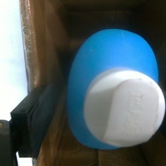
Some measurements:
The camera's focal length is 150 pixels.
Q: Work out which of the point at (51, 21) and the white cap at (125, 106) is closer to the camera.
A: white cap at (125, 106)
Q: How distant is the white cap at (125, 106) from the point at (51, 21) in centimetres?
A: 9.9
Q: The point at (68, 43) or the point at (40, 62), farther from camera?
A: point at (68, 43)
